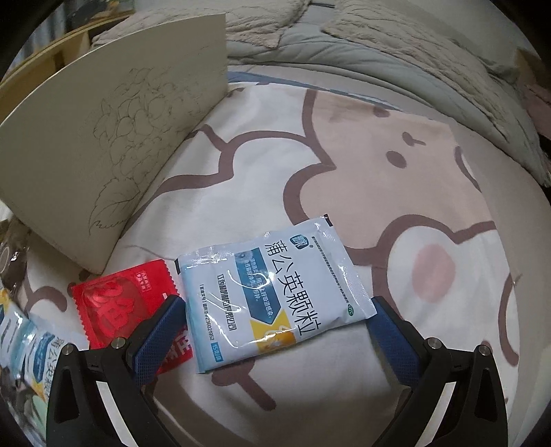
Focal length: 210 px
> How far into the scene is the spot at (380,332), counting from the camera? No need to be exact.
9 centimetres
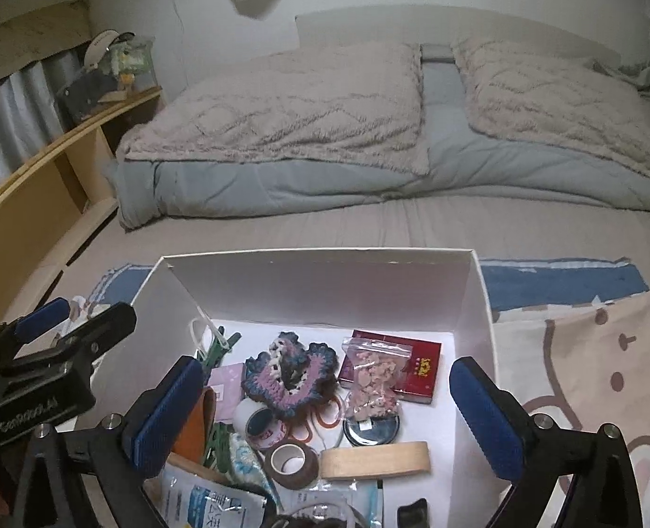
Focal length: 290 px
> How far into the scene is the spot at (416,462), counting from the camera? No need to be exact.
17 centimetres
